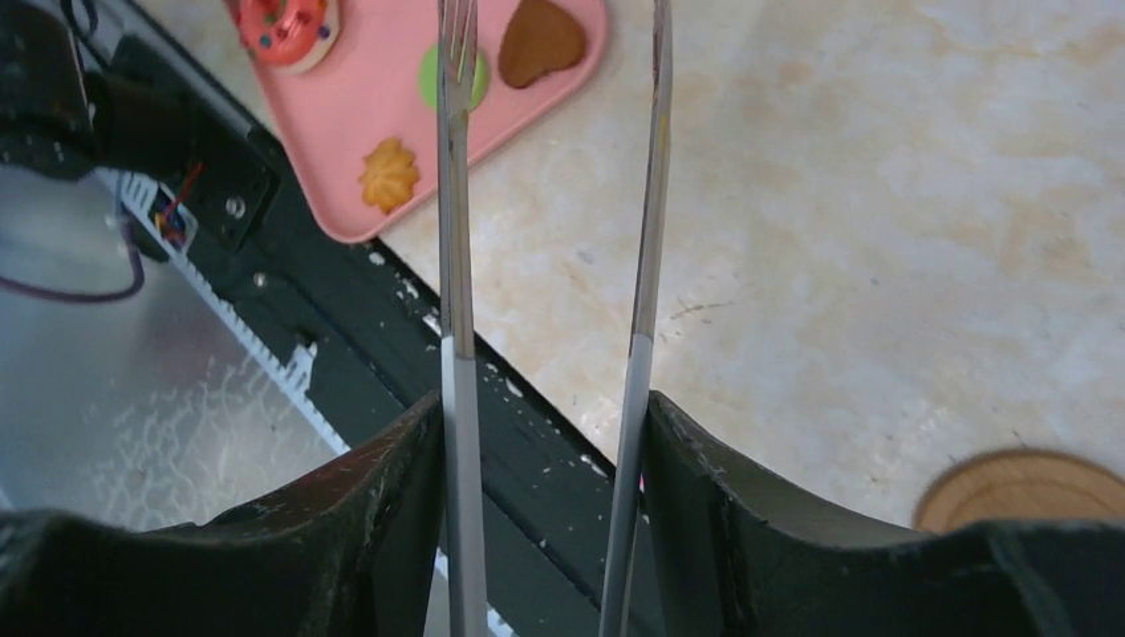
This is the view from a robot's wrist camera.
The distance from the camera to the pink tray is 14 in.
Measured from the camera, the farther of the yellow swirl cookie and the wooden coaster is the yellow swirl cookie.
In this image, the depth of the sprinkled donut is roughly 14 in.
